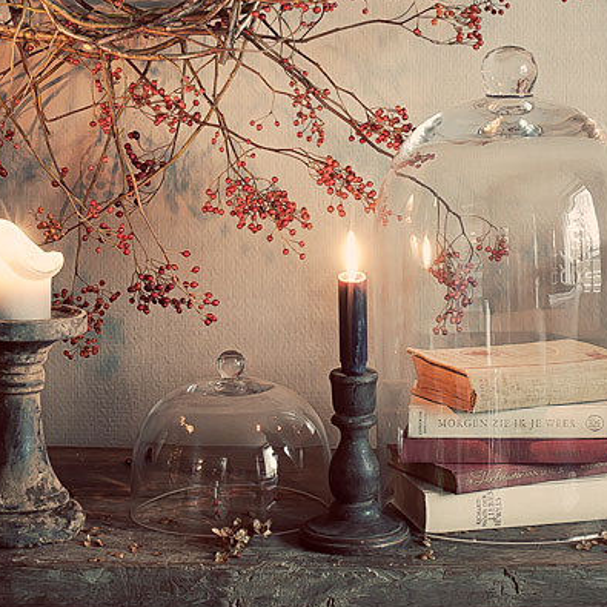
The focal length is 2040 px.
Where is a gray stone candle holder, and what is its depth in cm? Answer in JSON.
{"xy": [17, 437], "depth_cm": 164.1}
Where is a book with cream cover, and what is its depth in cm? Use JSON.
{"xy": [526, 503], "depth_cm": 164.0}
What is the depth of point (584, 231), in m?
1.734
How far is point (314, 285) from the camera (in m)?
1.916
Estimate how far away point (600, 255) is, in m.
1.742
